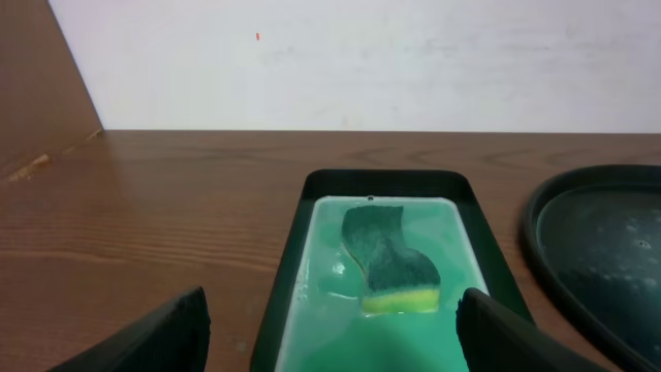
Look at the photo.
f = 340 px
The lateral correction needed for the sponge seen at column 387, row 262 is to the right.
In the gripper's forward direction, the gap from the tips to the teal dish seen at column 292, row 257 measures 8 inches.
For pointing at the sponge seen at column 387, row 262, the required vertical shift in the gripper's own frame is down.
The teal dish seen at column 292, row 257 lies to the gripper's left.
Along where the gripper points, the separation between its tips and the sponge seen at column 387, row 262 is 6 inches.
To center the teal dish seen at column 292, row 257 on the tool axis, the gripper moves 2 inches to the left and 5 inches down.
